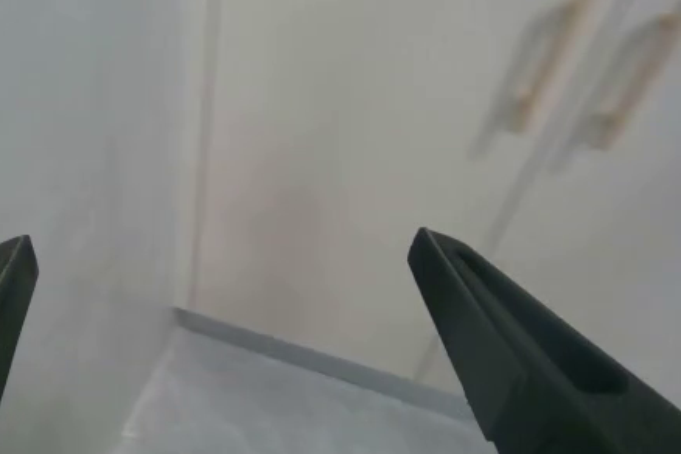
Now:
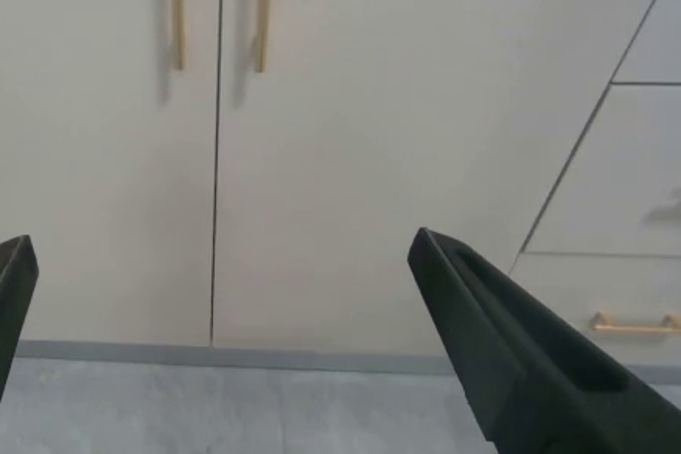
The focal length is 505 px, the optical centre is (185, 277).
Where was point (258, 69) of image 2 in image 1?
[599, 146]
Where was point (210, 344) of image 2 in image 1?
[414, 378]
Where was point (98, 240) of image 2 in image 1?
[355, 260]
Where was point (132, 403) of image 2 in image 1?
[321, 411]
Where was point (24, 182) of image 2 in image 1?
[311, 196]
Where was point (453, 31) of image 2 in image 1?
out of view
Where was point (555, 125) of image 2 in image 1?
out of view
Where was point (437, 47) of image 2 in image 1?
out of view
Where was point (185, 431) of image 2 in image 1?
[369, 451]
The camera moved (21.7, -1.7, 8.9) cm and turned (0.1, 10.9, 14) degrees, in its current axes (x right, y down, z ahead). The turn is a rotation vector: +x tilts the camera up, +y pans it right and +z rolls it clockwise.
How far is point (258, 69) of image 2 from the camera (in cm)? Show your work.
Same point in image 1: (599, 146)
Lens distortion: too large to triangulate
Depth by eye ≈ 51.0 cm
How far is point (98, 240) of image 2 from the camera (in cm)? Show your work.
Same point in image 1: (355, 260)
Lens distortion: small
With the camera's turn undone = (355, 260) rotated by (-0.1, -10.9, -14) degrees = (246, 234)
Shift in x = 246 − 98 = 148 px
Pixels from centre = 246 − 185 = 61 px
Depth = (focal length × move right − pixels from centre × move ahead) ÷ shift = (505 × 21.7 − 61 × 8.9) ÷ 148 = (10958.5 − 542.9) ÷ 148 = 10415.6 ÷ 148 = 70.4 cm
